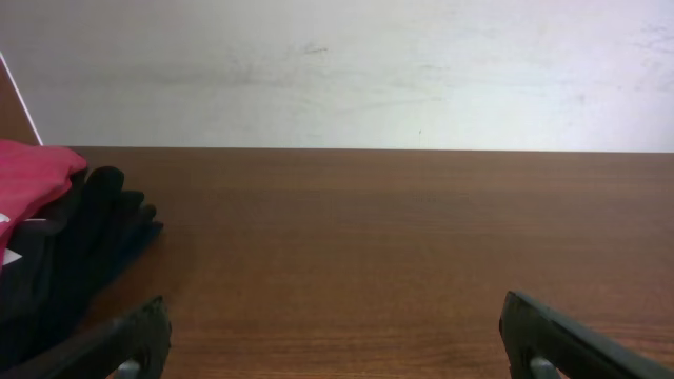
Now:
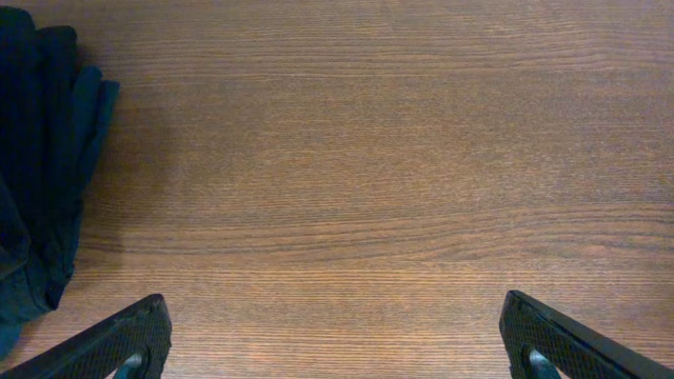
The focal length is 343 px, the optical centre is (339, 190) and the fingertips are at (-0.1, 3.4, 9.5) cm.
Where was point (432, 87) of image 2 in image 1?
[413, 241]
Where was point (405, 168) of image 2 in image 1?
[397, 291]
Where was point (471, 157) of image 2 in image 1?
[453, 285]
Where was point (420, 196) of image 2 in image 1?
[413, 312]
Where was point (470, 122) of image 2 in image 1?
[447, 262]
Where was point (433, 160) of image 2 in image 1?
[420, 286]
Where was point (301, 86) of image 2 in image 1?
[309, 236]
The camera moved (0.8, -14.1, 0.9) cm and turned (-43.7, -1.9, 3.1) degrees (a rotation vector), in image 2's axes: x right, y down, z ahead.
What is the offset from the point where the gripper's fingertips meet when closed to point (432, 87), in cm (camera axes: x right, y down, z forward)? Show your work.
In image 1: (413, 241)
Lens distortion: small
With the camera's turn undone = (413, 241) rotated by (43.7, 1.9, -3.1) degrees = (438, -59)
Parallax in y = -59 - 87 = -146 px
Pixels from centre = -59 - 190 = -249 px
Depth = (focal length * move down - pixels from centre * move ahead) / parallax = (343 * (-14.1) - (-249) * 0.9) / (-146) = (-4836.3 - (-224.1)) / (-146) = -4612.2 / (-146) = 31.6 cm
Right of the camera = (x - centre x) * depth / focal length = (432 - 339) * 31.6 / 343 = 8.6 cm
Down from the camera = (y - centre y) * depth / focal length = (87 - 190) * 31.6 / 343 = -9.5 cm
From the fingertips = (right, down, depth) - fingertips = (8.6, -9.5, 31.6) - (-0.1, 3.4, 9.5) = (8.7, -12.9, 22.1) cm
Between the fingers? no
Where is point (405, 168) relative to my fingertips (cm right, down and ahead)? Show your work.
In image 1: (397, 291)
Lens distortion: small
With the camera's turn undone = (397, 291) rotated by (43.7, 1.9, -3.1) degrees = (413, 9)
Parallax in y = 9 - 168 = -159 px
Pixels from centre = 9 - 190 = -181 px
Depth = (focal length * move down - pixels from centre * move ahead) / parallax = (343 * (-14.1) - (-181) * 0.9) / (-159) = (-4836.3 - (-162.9)) / (-159) = -4673.4 / (-159) = 29.4 cm
Right of the camera = (x - centre x) * depth / focal length = (405 - 339) * 29.4 / 343 = 5.7 cm
Down from the camera = (y - centre y) * depth / focal length = (168 - 190) * 29.4 / 343 = -1.9 cm
From the fingertips = (right, down, depth) - fingertips = (5.7, -1.9, 29.4) - (-0.1, 3.4, 9.5) = (5.8, -5.3, 19.9) cm
Between the fingers? no
